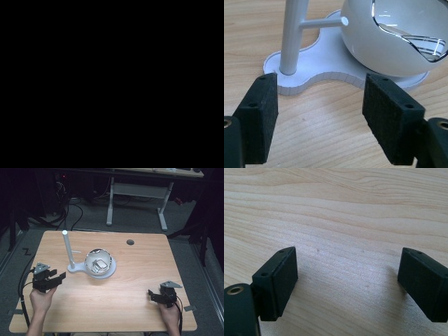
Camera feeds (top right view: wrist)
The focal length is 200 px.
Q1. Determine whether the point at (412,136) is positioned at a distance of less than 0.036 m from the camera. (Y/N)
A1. N

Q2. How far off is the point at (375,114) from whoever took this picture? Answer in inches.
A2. 4.1 in or so.

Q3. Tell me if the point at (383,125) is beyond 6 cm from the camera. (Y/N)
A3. Y

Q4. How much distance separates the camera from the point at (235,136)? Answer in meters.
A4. About 0.060 m from the camera.

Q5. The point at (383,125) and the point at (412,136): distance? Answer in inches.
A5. Straight line: 0.5 in.

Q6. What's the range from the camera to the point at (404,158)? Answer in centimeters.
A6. The depth is 8.8 cm.

